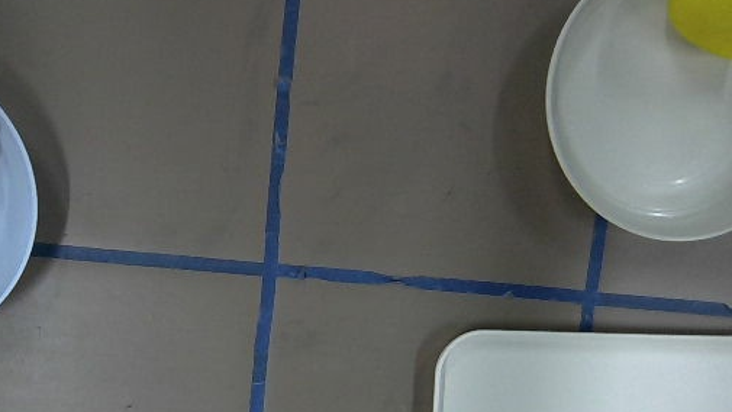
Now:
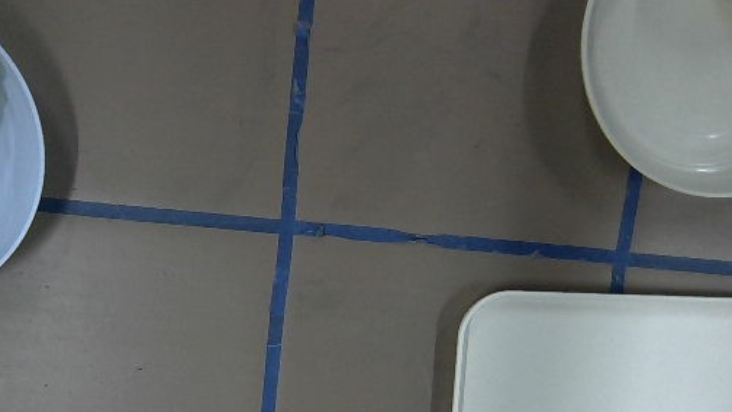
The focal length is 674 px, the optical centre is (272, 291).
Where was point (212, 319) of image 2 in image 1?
[198, 358]
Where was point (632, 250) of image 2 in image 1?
[600, 290]
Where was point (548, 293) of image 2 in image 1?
[520, 332]
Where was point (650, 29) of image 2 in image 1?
[612, 83]
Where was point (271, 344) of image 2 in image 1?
[256, 382]
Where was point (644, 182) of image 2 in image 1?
[609, 226]
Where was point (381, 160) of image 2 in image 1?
[360, 206]
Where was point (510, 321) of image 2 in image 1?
[485, 358]
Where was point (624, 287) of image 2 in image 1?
[592, 326]
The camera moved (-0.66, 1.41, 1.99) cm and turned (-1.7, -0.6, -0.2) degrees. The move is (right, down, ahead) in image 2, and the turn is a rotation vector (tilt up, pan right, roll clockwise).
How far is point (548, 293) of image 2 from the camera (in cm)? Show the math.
Same point in image 1: (520, 332)
Lens distortion: small
With the camera's turn undone = (520, 332) rotated by (1.7, 0.6, 0.2) degrees = (528, 313)
Shift in x = 528 - 548 = -20 px
Pixels from centre = 528 - 272 = 256 px
Depth = (focal length × move right - pixels from centre × move ahead) / shift = (674 × (-0.66) - 256 × 1.99) / (-20) = (-444.84 - 509.44) / (-20) = -954.28 / (-20) = 47.7 cm
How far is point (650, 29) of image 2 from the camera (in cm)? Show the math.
Same point in image 1: (612, 83)
Lens distortion: small
With the camera's turn undone = (612, 83) rotated by (1.7, 0.6, 0.2) degrees = (625, 61)
Shift in y = 61 - 29 = 32 px
Pixels from centre = 61 - 291 = -230 px
Depth = (focal length × move down - pixels from centre × move ahead) / shift = (674 × 1.41 - (-230) × 1.99) / 32 = (950.34 - (-457.7)) / 32 = 1408.04 / 32 = 44.0 cm
